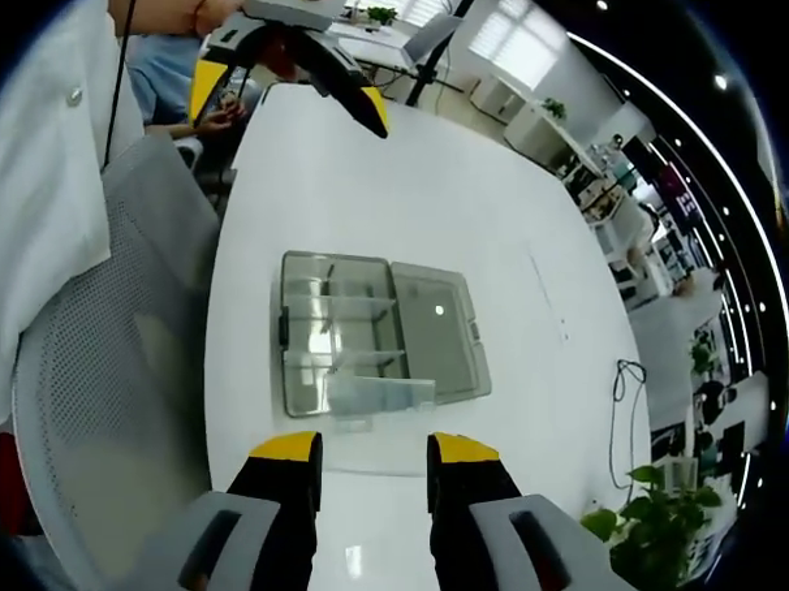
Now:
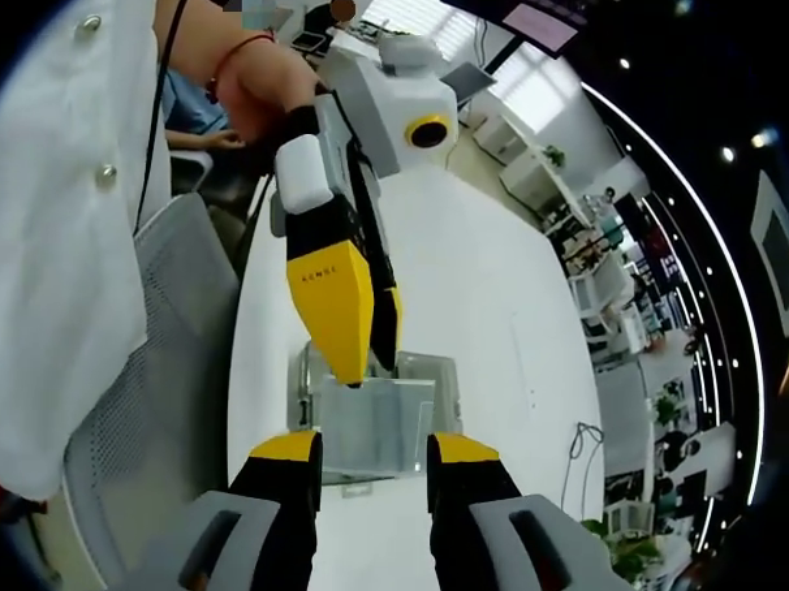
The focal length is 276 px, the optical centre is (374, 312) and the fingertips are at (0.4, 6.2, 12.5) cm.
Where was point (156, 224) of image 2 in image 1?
[125, 156]
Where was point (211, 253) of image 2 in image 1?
[186, 188]
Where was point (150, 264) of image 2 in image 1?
[119, 190]
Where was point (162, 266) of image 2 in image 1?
[132, 195]
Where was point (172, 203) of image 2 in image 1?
[141, 140]
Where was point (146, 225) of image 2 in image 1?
[115, 157]
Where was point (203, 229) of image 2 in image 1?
[174, 165]
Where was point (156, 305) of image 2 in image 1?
[130, 236]
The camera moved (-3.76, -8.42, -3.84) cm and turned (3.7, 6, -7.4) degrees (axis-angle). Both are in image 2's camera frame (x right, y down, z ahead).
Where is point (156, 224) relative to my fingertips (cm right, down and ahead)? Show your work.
Match in image 1: (125, 156)
Lens distortion: too large to triangulate
Estimated depth ≈ 15.8 cm
Right of the camera ≈ -17.0 cm
Down from the camera ≈ -6.9 cm
Offset = (right, down, depth) - fingertips = (-17.0, -6.9, 15.8) - (0.4, 6.2, 12.5) = (-17.4, -13.1, 3.3) cm
Would closing now pinch that exact spot? no
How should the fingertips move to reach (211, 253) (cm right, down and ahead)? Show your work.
Match in image 1: (186, 188)
Lens distortion: too large to triangulate
Estimated depth ≈ 24.9 cm
Right of the camera ≈ -17.1 cm
Down from the camera ≈ -6.2 cm
Offset = (right, down, depth) - fingertips = (-17.1, -6.2, 24.9) - (0.4, 6.2, 12.5) = (-17.5, -12.4, 12.4) cm
Would closing now pinch that exact spot? no
